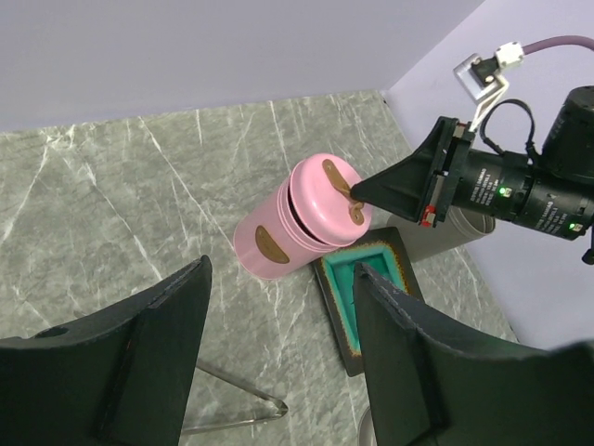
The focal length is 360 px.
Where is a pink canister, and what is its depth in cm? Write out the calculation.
Pixel: (310, 217)
Opposite edges: (283, 183), (318, 257)
Apparent size = √((318 − 283)² + (257 − 183)²) = 82 px
Real size ≈ 9.5 cm
Distance from the camera = focal length × real size ÷ apparent size = 360 × 9.5 ÷ 82 = 41.7 cm
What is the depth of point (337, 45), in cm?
61.2
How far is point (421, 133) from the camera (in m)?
0.870
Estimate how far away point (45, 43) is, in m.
0.356
